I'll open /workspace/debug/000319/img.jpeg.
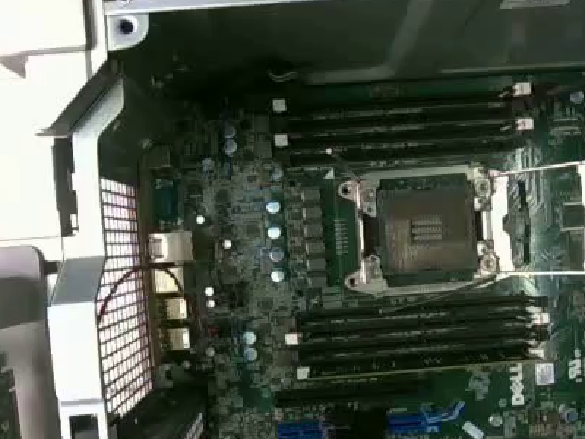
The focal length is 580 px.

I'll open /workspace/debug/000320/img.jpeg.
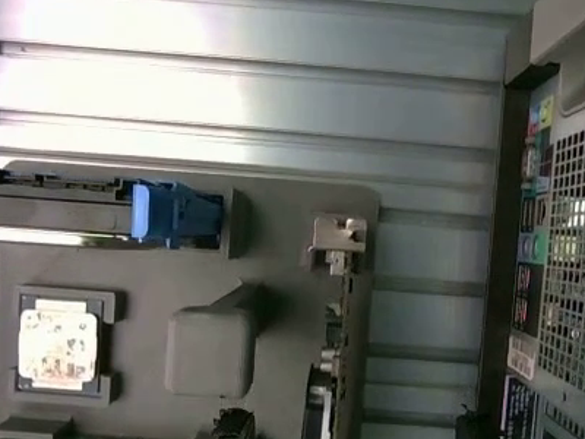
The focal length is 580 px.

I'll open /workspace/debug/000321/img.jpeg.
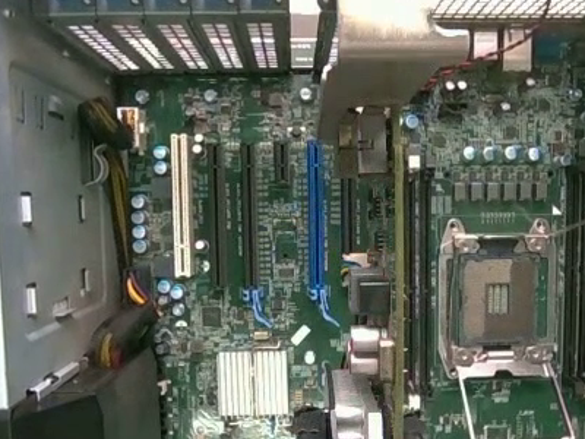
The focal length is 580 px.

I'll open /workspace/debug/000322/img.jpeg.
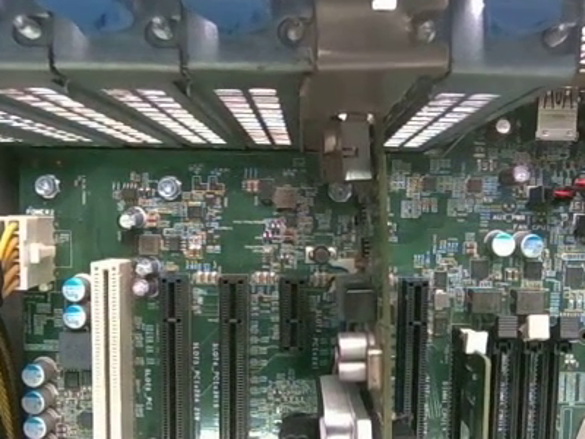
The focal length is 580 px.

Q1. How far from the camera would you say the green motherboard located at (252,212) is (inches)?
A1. Estimated at 7.9 in.

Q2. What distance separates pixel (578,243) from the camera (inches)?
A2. 7.7 in or so.

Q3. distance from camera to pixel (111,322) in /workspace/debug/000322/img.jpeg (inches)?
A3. Depth: 7.5 in.

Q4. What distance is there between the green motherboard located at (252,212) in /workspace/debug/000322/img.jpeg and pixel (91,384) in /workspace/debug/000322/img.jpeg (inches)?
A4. Close to 3.3 in.

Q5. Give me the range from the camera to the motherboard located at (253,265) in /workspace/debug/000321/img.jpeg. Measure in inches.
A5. Approximately 14.1 in.

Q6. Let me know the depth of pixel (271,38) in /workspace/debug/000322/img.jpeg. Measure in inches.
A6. Close to 3.6 in.

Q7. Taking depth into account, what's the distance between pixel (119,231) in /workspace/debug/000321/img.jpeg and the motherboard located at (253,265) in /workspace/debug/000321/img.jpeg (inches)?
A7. It's about 3.3 in.

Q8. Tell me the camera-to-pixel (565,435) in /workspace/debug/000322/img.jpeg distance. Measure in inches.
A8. About 7.7 in from the camera.

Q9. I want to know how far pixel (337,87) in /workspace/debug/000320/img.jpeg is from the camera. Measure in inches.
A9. About 13.5 in from the camera.

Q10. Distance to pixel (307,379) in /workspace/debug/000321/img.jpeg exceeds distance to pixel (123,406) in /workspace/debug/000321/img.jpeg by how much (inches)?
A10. My estimate is 3.2 in.

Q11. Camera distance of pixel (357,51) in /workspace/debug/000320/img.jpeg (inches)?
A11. Its depth is about 13.5 in.

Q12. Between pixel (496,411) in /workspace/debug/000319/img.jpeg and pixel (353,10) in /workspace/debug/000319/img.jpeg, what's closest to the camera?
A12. Pixel (353,10) in /workspace/debug/000319/img.jpeg is the nearer one.

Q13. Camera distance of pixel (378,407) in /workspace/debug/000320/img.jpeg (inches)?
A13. Roughly 13.3 in.

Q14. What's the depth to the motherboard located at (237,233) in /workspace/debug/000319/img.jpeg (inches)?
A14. 13.9 in or so.

